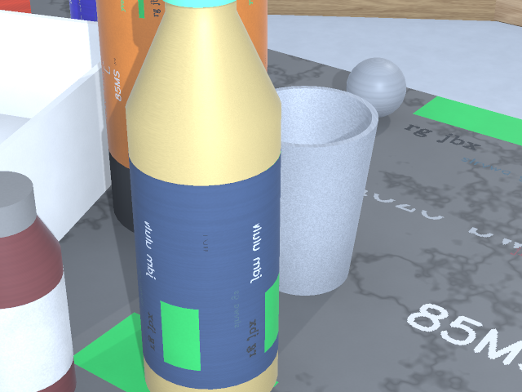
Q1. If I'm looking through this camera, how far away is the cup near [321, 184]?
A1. Approximately 45.9 centimetres

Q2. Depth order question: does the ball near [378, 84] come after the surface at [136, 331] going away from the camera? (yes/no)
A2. Yes

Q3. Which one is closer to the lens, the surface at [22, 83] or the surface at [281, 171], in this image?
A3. The surface at [281, 171]

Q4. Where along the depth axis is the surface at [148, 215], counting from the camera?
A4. Approximately 38.4 centimetres

